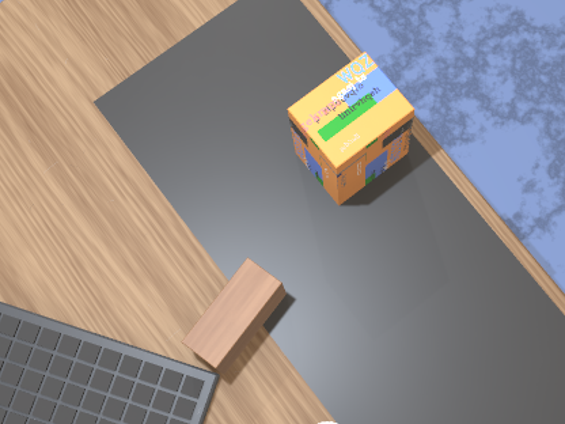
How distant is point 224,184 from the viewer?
2.970 feet

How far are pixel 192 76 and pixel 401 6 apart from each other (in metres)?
1.080

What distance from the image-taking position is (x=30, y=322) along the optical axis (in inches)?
34.30

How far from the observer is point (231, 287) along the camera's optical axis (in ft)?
2.704

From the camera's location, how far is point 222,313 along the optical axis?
32.25 inches

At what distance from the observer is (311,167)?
0.884 meters

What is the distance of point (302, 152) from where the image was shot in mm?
875

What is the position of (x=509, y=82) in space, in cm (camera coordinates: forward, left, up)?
(187.2, -43.8, 25.0)

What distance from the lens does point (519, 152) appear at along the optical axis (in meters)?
1.834

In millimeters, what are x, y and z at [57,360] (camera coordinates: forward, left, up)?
(858, 194, -129)

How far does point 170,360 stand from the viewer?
0.853 metres

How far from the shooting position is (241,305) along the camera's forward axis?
820mm

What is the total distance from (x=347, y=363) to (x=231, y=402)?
0.348ft

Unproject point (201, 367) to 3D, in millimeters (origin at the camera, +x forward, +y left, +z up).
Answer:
(864, 71, -137)

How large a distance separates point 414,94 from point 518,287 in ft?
3.480
